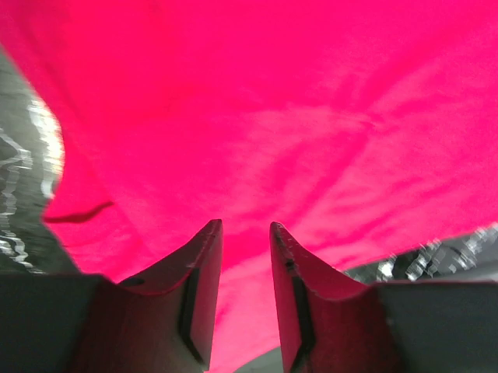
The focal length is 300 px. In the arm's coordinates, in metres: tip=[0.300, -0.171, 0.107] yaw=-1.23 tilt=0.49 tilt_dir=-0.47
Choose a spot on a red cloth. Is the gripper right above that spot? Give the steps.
Red cloth: at (334, 120)
Going straight down, the gripper lands at: (203, 157)
Gap right in the image ≈ 0.108 m
Gap up in the image ≈ 0.019 m
Image right, in the arm's axes = (cos(yaw), sin(yaw)) = (cos(-1.23), sin(-1.23)) = (0.334, -0.942)
Image up, in the arm's axes = (-sin(yaw), cos(yaw)) = (0.942, 0.334)
Move = gap right · image right + gap up · image up = 0.108 · (0.334, -0.942) + 0.019 · (0.942, 0.334) = (0.054, -0.095) m
Target = tip + move = (0.300, -0.171) + (0.054, -0.095) = (0.354, -0.266) m
Length of the move = √(0.054² + (-0.095)²) = 0.109 m
Lined up (within 0.02 m)? 0.109 ≥ 0.02, so no
